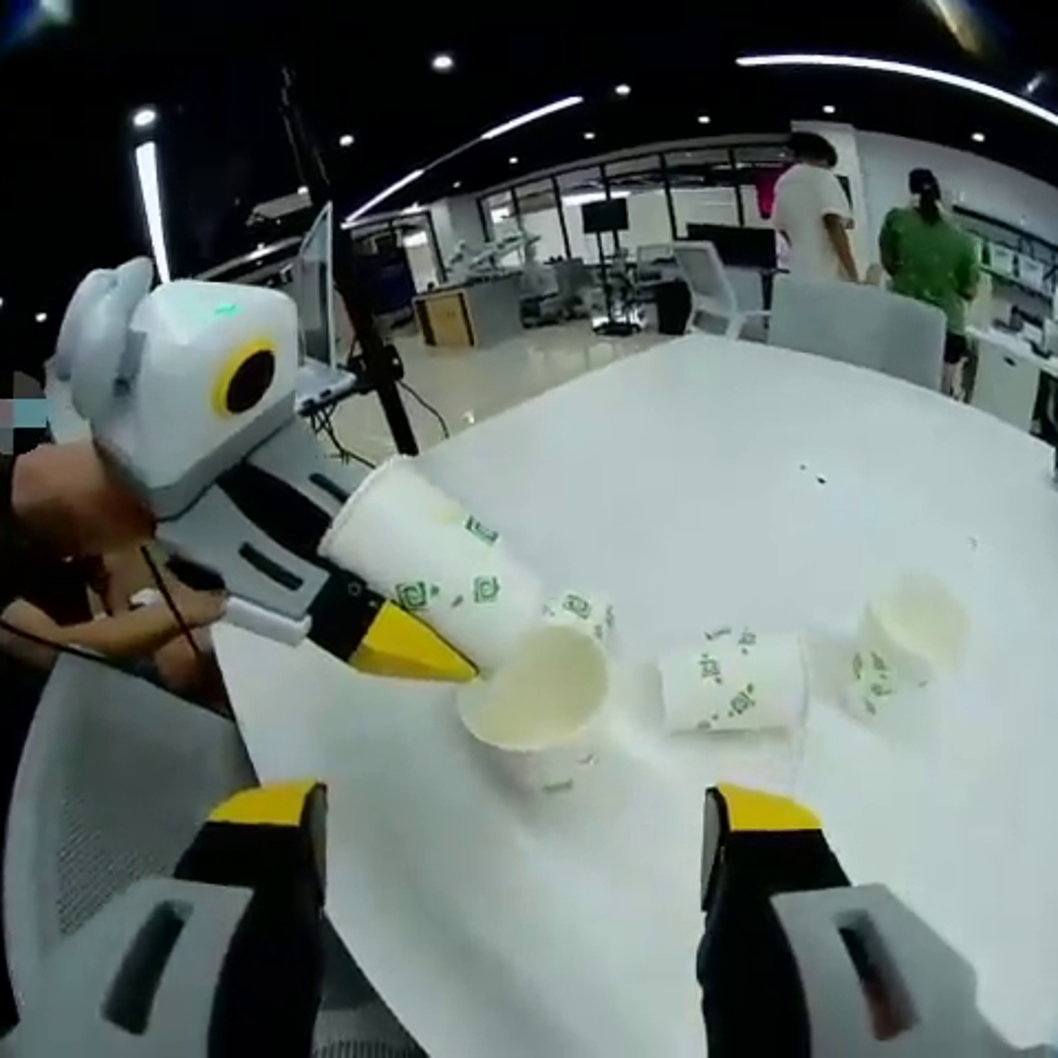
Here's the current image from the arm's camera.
> How wide is the paper cup located at 400,530 where the fingers would close on it (inches)?
1.8 inches
> Before I go further, how long is the paper cup located at 400,530 (inches)?
3.3 inches
